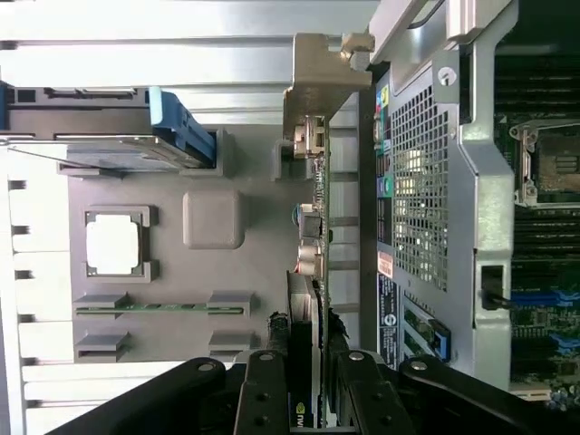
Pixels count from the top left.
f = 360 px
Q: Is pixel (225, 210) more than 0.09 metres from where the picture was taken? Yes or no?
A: Yes.
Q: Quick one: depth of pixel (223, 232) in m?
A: Close to 0.173 metres.
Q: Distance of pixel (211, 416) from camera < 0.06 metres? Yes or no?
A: No.
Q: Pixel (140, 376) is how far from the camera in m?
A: Around 0.322 metres.
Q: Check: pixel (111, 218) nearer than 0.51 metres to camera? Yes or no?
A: Yes.
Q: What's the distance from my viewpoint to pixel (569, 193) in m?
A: It's about 0.305 metres away.
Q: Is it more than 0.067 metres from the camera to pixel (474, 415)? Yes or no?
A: Yes.
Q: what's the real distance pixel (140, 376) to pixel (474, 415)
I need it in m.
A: The distance is about 0.313 metres.
